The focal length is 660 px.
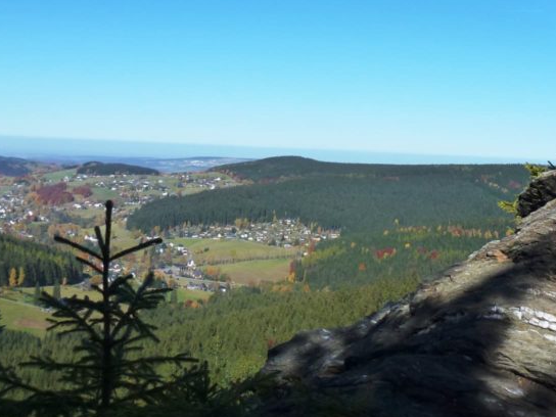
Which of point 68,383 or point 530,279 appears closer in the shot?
point 68,383

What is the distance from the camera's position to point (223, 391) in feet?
16.9

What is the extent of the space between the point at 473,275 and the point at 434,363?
228 centimetres

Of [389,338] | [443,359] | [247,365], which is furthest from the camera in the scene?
[247,365]

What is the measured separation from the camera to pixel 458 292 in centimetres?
807

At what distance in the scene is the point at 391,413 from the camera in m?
5.73

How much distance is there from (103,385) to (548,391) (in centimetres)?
433

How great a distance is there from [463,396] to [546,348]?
119 cm

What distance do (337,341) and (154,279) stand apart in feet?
14.8

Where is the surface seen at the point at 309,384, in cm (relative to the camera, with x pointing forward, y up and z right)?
(656, -170, 32)

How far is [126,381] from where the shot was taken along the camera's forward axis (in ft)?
14.1

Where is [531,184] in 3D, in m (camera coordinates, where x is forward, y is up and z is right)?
(13.13, 0.48, 5.22)

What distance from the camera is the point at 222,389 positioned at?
5274 mm

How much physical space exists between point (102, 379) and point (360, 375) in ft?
10.2

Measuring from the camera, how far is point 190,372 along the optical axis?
458 centimetres

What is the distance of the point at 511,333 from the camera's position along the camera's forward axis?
6761 mm

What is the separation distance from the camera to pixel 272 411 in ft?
19.3

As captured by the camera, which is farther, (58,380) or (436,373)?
(436,373)

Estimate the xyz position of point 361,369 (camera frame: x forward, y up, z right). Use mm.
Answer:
(6830, -1635, 863)

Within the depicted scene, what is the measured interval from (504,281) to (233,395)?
13.8ft

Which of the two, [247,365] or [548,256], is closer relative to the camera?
[548,256]

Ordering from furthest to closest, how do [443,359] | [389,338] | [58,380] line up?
[389,338] > [443,359] > [58,380]

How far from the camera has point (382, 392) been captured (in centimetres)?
610
